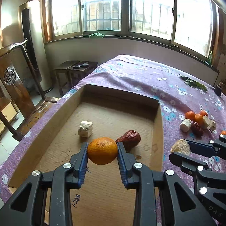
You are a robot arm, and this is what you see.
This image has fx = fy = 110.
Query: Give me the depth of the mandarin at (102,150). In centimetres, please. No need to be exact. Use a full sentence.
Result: The mandarin at (102,150) is at a depth of 10 centimetres.
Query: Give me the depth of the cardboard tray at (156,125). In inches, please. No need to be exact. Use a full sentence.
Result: Looking through the camera, the cardboard tray at (156,125) is about 9 inches away.
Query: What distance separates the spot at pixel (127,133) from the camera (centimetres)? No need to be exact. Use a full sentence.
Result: The spot at pixel (127,133) sits 19 centimetres from the camera.
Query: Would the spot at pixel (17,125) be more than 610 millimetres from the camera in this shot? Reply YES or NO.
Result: YES
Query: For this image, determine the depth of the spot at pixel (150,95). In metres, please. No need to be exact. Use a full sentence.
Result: Measured from the camera, the spot at pixel (150,95) is 0.34 metres away.
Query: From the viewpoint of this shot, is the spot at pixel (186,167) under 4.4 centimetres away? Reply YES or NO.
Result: NO
